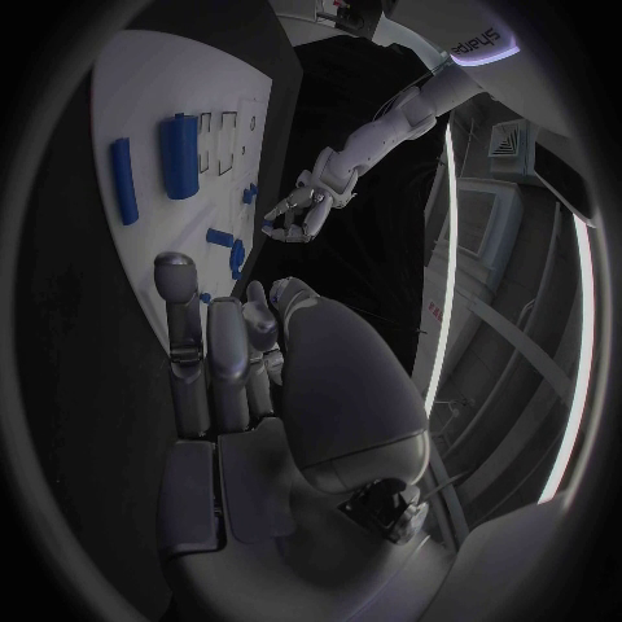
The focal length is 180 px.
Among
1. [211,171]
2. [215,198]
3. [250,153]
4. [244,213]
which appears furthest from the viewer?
[244,213]

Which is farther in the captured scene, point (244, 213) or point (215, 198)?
point (244, 213)

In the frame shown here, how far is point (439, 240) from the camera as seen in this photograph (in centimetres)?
259.5

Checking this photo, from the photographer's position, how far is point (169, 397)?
193mm

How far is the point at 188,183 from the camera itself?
115mm

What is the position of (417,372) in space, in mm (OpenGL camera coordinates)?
(1880, -828, -2526)

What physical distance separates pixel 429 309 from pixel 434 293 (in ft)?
0.776

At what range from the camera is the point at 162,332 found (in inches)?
6.02

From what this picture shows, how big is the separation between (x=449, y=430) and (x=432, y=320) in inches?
58.69

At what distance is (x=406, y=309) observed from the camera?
104.6cm

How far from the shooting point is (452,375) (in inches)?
87.50

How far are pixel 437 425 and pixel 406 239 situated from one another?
2617 millimetres

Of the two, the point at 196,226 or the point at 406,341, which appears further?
the point at 406,341

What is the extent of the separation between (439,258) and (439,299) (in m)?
0.641

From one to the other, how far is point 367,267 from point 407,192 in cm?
60.6

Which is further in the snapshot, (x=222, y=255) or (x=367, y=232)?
(x=367, y=232)

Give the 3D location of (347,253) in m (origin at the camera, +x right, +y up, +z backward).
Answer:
(0.242, 0.270, -0.977)

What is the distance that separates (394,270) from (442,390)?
8.181ft

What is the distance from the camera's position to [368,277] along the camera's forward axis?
100.7 cm

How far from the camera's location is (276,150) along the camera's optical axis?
20.44 inches

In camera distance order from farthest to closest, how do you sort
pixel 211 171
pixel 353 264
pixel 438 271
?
1. pixel 438 271
2. pixel 353 264
3. pixel 211 171

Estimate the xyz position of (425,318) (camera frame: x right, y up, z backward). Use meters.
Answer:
(2.059, -0.095, -2.605)

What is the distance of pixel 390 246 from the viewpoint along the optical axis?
1028 millimetres
